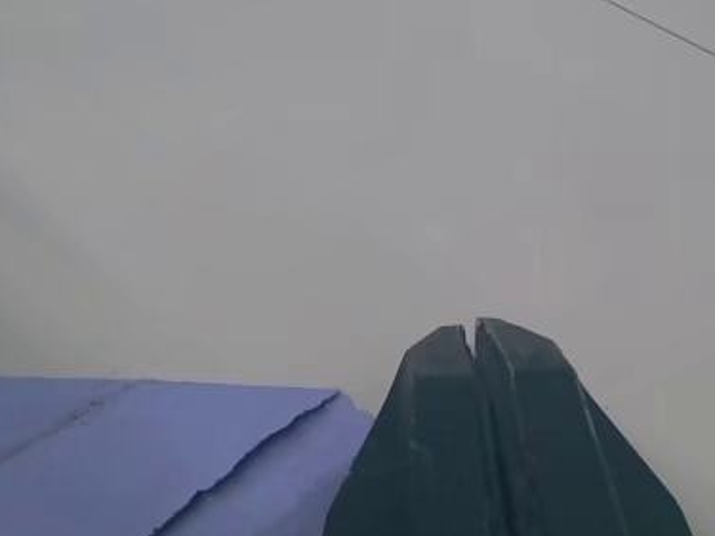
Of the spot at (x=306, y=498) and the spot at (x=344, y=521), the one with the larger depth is the spot at (x=306, y=498).
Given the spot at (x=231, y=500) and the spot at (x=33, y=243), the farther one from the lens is the spot at (x=33, y=243).
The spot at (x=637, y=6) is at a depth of 0.160 meters.
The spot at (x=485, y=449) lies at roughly 0.068 meters from the camera.
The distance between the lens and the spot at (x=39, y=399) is 0.111 meters.
